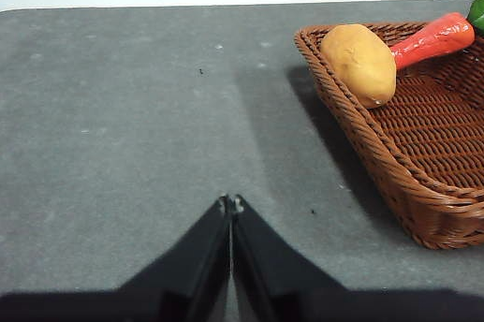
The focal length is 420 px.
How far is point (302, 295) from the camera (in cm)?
5.6
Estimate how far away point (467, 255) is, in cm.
27.5
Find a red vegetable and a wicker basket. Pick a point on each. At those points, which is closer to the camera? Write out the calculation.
Red vegetable: at (449, 34), depth ~ 42.8 cm
Wicker basket: at (441, 150), depth ~ 35.5 cm
Compare the depths: 35.5 < 42.8
Closer to the camera: wicker basket
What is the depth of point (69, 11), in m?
0.70
